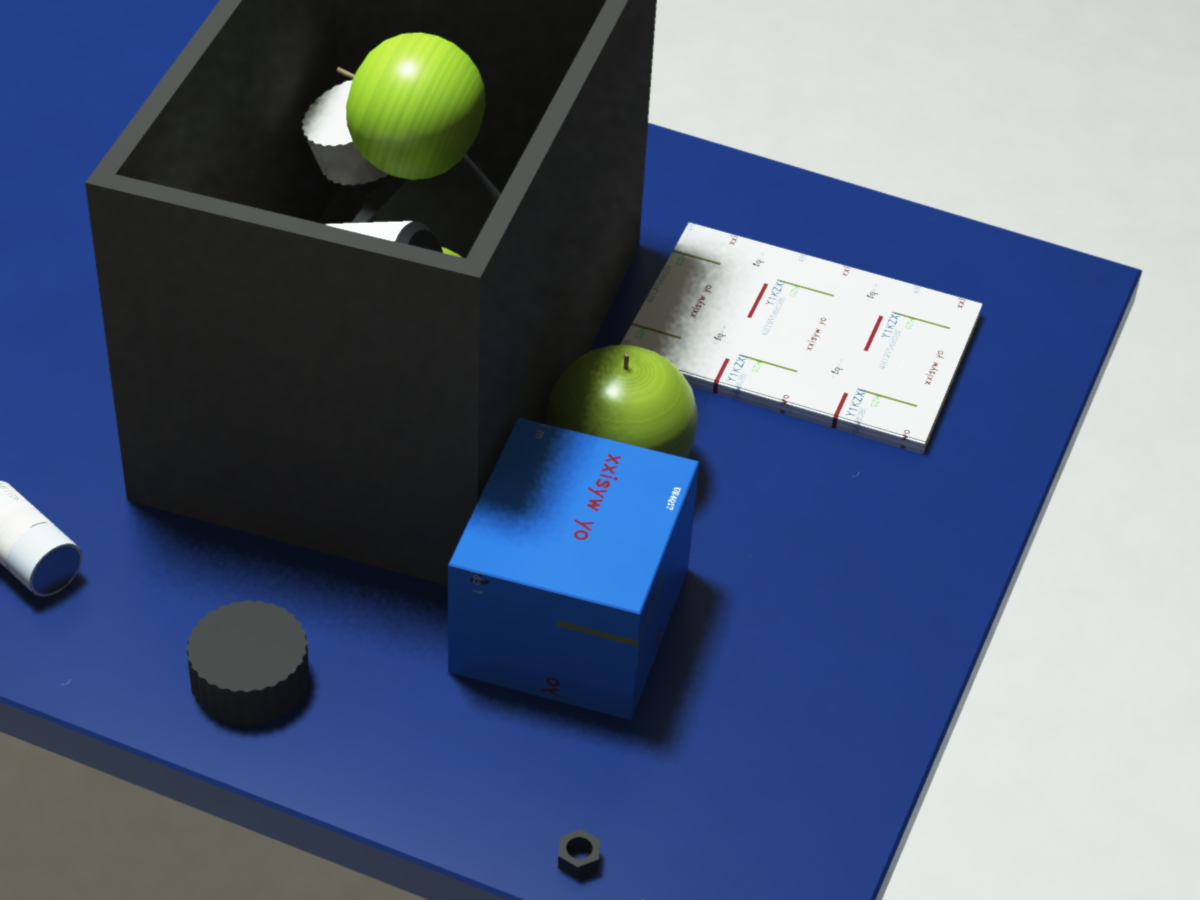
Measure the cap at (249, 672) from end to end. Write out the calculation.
Actual span ≈ 6.4 cm
Edge pixels: (242, 602), (255, 723)
Span in the image = sqrt((255 - 242)^2 + (723 - 602)^2) = 122 px
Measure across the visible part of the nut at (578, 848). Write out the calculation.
Actual span ≈ 2.4 cm
Edge pixels: (576, 878), (581, 829)
Span in the image = sqrt((581 - 576)^2 + (878 - 829)^2) = 49 px
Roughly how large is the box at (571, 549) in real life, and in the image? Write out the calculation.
Actual span ≈ 13.5 cm
Edge pixels: (534, 694), (601, 438)
Span in the image = sqrt((601 - 534)^2 + (694 - 438)^2) = 265 px
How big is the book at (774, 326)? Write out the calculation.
Actual span ≈ 18.5 cm
Edge pixels: (651, 291), (953, 379)
Span in the image = sqrt((953 - 651)^2 + (379 - 291)^2) = 315 px
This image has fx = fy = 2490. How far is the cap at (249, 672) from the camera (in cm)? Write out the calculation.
Distance from the camera = focal length * actual span / span in the image = 2490 * 6.4 / 122 = 130.6 cm
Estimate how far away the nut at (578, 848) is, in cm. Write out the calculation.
Distance from the camera = focal length * actual span / span in the image = 2490 * 2.4 / 49 = 122.0 cm
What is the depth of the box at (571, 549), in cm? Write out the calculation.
Distance from the camera = focal length * actual span / span in the image = 2490 * 13.5 / 265 = 126.8 cm
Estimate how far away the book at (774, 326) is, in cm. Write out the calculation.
Distance from the camera = focal length * actual span / span in the image = 2490 * 18.5 / 315 = 146.2 cm
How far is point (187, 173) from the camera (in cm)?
128.5
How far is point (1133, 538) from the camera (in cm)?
259.5
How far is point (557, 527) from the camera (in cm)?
123.2
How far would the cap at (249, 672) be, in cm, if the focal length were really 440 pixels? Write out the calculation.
Distance from the camera = focal length * actual span / span in the image = 440 * 6.4 / 122 = 23.1 cm
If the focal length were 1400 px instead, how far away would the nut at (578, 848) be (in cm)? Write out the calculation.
Distance from the camera = focal length * actual span / span in the image = 1400 * 2.4 / 49 = 68.6 cm
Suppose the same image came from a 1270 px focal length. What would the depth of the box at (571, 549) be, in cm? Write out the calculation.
Distance from the camera = focal length * actual span / span in the image = 1270 * 13.5 / 265 = 64.7 cm
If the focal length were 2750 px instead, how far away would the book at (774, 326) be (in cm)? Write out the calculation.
Distance from the camera = focal length * actual span / span in the image = 2750 * 18.5 / 315 = 161.5 cm
